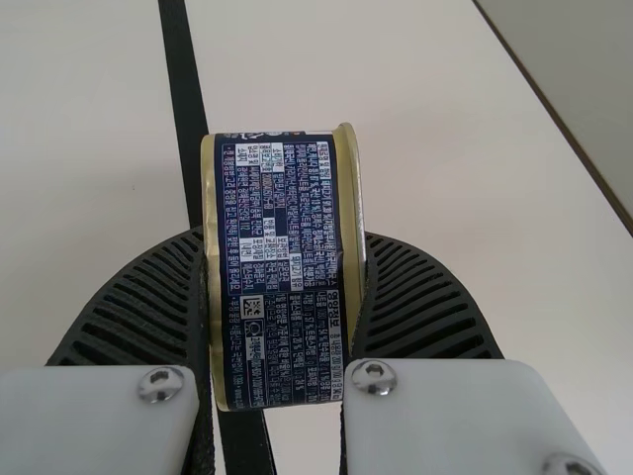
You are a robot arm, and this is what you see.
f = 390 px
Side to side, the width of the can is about 44 millimeters.
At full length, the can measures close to 78 millimeters.
